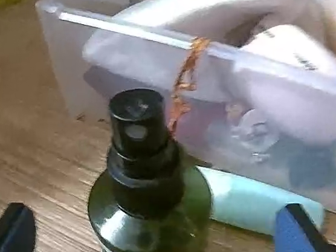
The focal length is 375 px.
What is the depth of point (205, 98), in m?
0.16
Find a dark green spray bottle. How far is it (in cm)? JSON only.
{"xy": [150, 226], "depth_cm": 11.0}
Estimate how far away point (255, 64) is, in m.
0.13
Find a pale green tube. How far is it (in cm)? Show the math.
Location: (256, 202)
Endpoints: (250, 231), (264, 183)
Span in pixels = √((264 − 250)² + (231 − 183)²) = 50 px
Real span ≈ 2.2 cm
Depth = focal length × real span / span in pixels = 375 × 2.2 / 50 = 16.5 cm
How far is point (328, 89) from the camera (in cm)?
11.8
